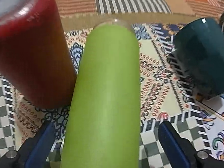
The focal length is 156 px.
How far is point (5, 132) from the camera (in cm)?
17.4
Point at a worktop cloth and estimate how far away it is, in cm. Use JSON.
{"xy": [157, 75], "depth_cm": 19.2}
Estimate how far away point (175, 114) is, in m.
0.168
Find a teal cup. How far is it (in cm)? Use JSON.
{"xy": [205, 55], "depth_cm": 14.6}
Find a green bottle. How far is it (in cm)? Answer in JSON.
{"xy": [103, 111], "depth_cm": 10.5}
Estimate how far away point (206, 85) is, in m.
0.152
